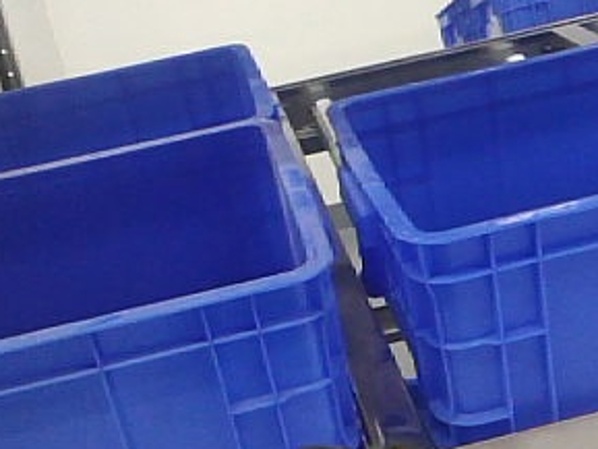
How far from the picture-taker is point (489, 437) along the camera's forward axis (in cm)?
64.8

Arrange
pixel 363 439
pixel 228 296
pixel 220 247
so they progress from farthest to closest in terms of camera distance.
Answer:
pixel 220 247 → pixel 363 439 → pixel 228 296

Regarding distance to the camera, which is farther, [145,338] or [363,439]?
[363,439]

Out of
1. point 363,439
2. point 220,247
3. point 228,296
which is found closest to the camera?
point 228,296

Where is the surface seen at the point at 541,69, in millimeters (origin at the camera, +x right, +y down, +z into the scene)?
(211, -135, 882)

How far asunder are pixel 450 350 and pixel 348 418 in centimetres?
8.3

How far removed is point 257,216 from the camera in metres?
0.888

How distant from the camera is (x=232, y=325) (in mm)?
588

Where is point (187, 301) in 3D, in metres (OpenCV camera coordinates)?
(-0.064, 0.044, 0.580)

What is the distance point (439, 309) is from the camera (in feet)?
1.997

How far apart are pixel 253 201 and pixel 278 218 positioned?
2.6 centimetres

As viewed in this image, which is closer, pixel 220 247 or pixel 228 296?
pixel 228 296

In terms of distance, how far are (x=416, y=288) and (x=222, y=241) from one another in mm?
311

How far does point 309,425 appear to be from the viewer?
0.624 meters

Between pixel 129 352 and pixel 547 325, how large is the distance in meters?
0.254

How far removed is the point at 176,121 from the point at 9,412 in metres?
0.622

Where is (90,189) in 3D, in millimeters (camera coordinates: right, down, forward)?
(-175, -29, 867)

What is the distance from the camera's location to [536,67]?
88.2 centimetres

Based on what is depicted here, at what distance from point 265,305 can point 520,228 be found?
0.156m

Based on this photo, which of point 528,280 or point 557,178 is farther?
point 557,178

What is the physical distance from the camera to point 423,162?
89.4 cm

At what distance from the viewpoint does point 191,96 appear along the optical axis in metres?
1.168

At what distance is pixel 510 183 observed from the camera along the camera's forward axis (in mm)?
908
